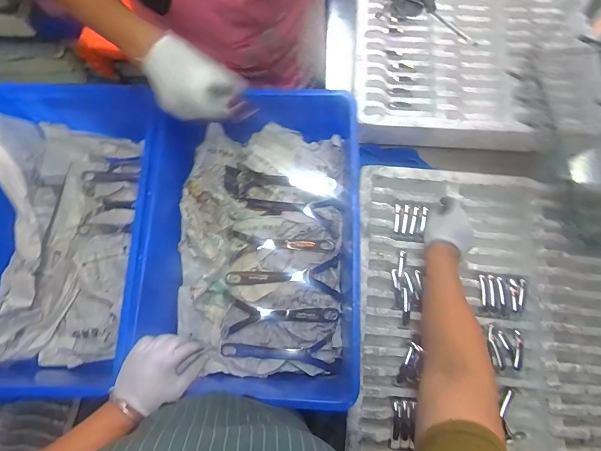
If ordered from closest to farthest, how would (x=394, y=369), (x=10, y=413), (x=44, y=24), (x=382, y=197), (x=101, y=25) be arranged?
(x=101, y=25), (x=394, y=369), (x=382, y=197), (x=10, y=413), (x=44, y=24)

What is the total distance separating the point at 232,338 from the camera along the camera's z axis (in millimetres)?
655

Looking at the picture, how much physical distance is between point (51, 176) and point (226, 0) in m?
0.516

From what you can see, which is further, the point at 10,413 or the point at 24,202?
the point at 10,413

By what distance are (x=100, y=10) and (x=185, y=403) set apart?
569 millimetres

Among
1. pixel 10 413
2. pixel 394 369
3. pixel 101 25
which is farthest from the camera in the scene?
pixel 10 413

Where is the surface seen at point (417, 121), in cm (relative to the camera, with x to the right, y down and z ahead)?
(24.8, -22.2, 74.5)

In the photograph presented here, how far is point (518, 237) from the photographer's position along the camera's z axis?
71.5cm

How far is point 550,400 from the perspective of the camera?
60.0cm

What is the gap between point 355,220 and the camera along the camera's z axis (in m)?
0.568

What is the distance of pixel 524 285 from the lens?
2.191ft

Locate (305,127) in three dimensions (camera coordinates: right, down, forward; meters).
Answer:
(0.010, -0.200, 0.715)

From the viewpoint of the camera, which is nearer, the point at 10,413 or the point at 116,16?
the point at 116,16

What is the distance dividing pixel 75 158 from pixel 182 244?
344 millimetres

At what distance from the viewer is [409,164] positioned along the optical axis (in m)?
0.769

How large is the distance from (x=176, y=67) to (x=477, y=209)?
2.063 feet

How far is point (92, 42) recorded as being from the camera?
104.8 centimetres

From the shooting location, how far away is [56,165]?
2.490ft

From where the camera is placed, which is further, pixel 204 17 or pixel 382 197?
pixel 382 197

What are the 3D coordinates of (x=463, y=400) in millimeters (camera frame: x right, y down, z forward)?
(184, 197, 394)

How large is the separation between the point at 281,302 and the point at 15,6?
4.993 ft

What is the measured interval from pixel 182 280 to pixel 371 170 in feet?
1.424

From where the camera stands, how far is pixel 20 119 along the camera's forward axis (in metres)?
0.706
